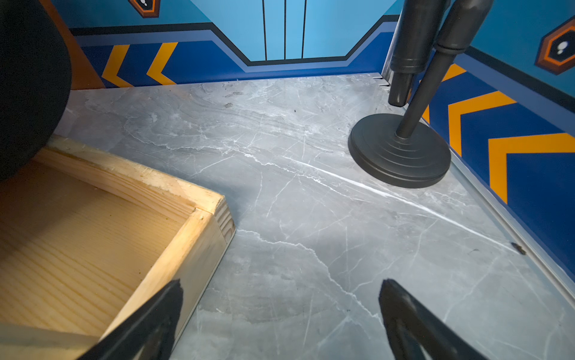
Need depth of point (362,62) from the camera. I need it in cm. No need to be exact. -> Its depth is about 43 cm.
Measured from the camera, is point (210,205) farther than point (419,340)? Answer yes or no. -> Yes
how far away is point (110,82) from the camera in this shot
I need it in cm. No need to be exact. -> Point (110,82) sits about 40 cm away.
How far does point (210,205) sit from point (403,93)? I need it in cm. No need to be exact. -> Estimated: 22 cm.
Which is the closer of the two, point (443,165) or point (488,286)? -> point (488,286)
what is distance of point (403,93) to the camera
I need it in cm. No need to be exact. -> The depth is 21 cm.
Any idea how far point (488,286) is from point (419,340)? I need it in cm. No need to be exact. -> About 15 cm apart.
